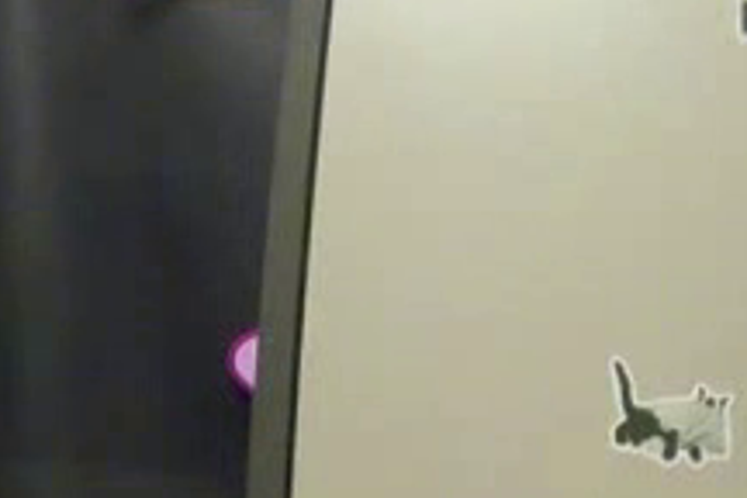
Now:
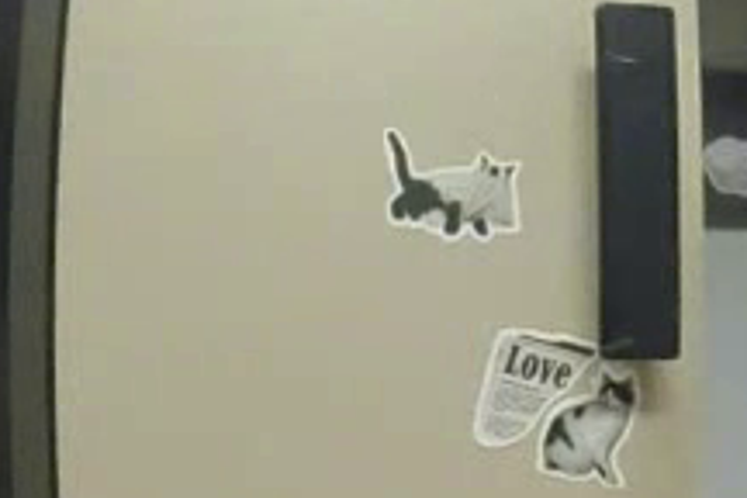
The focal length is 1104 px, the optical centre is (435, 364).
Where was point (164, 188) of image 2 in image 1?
[401, 399]
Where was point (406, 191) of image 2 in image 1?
[629, 419]
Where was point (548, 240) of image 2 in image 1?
out of view
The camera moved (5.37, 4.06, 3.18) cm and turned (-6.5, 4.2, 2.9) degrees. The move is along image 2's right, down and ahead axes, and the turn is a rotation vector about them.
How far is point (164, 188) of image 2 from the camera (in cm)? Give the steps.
In image 1: (401, 399)
Lens distortion: too large to triangulate
Depth by eye ≈ 38.3 cm
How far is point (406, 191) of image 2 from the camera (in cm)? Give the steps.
In image 1: (629, 419)
Lens distortion: too large to triangulate
Depth by eye ≈ 39.1 cm
